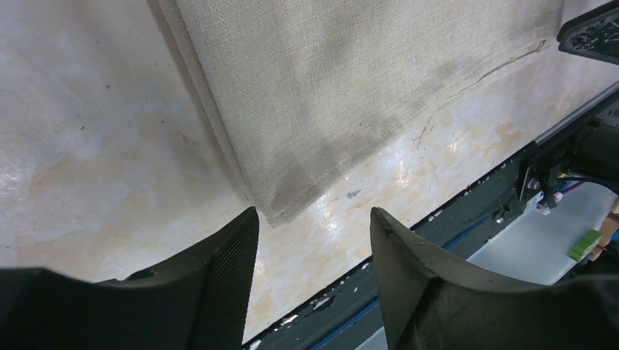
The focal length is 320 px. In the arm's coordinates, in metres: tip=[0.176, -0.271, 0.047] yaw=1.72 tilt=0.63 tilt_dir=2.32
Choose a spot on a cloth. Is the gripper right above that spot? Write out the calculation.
Cloth: at (319, 73)
Where the gripper would land: (280, 181)
Offset right in the image ≈ 0.023 m
Offset up in the image ≈ 0.056 m
Image right, in the arm's axes = (cos(yaw), sin(yaw)) = (cos(1.72), sin(1.72)) = (-0.149, 0.989)
Image up, in the arm's axes = (-sin(yaw), cos(yaw)) = (-0.989, -0.149)
Move = offset right · image right + offset up · image up = 0.023 · (-0.149, 0.989) + 0.056 · (-0.989, -0.149) = (-0.059, 0.014) m
Target = tip + move = (0.176, -0.271) + (-0.059, 0.014) = (0.117, -0.257) m
Distance to move = √((-0.059)² + 0.014²) = 0.061 m
Lined up (within 0.02 m)? 0.061 ≥ 0.02, so no
